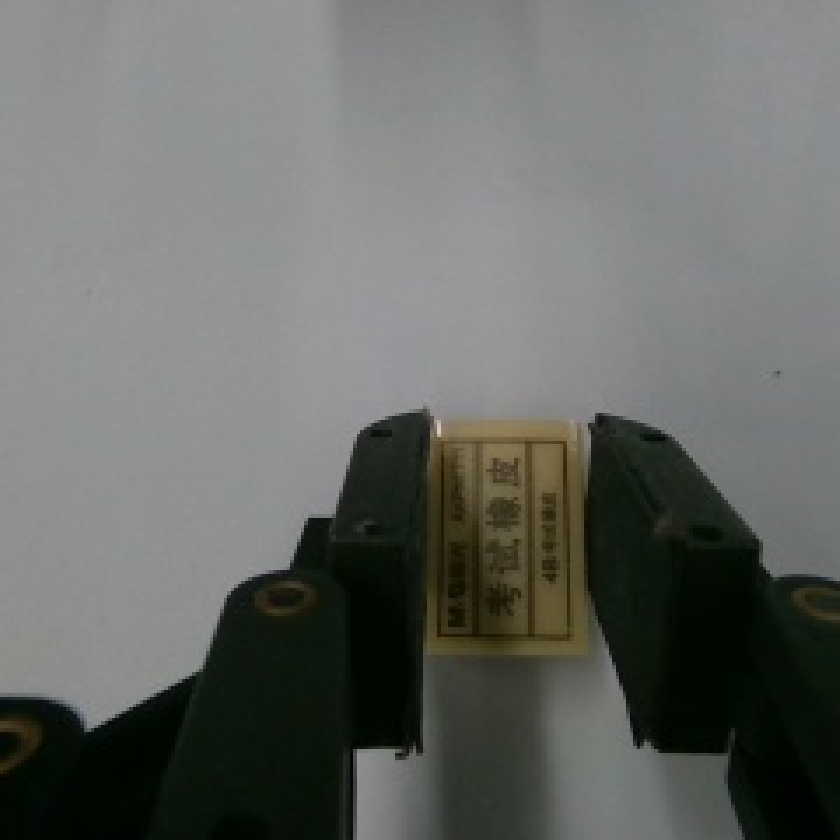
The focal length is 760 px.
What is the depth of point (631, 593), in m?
0.080
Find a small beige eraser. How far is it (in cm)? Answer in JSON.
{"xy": [509, 586], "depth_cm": 9.4}
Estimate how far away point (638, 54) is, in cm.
14.5
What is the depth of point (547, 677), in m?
0.111
